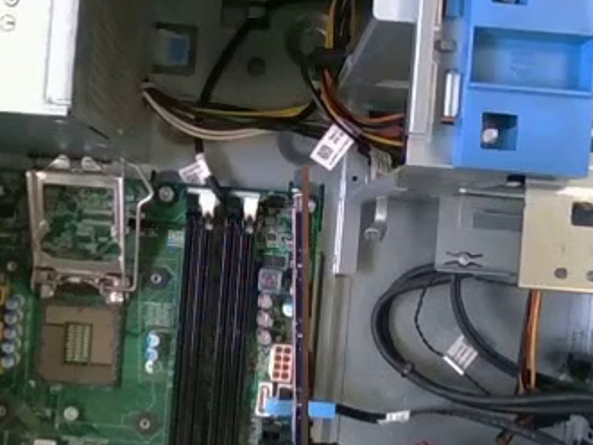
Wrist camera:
Depth estimate for the blue drive bracket at pixel (529, 29), please. 8.4 in
what is distance of the point at (246, 101) to the camera 14.7 in
Estimate the extra distance from the camera to the point at (199, 386) compared with the point at (565, 6). 5.5 in
camera to the point at (457, 203) longer than camera to the point at (586, 277)? Yes or no? yes
Estimate the real-world distance between the point at (239, 144) and the blue drive bracket at pixel (529, 29). 7.4 in
How far into the scene is the point at (473, 103), counting from the camera? 8.4 in
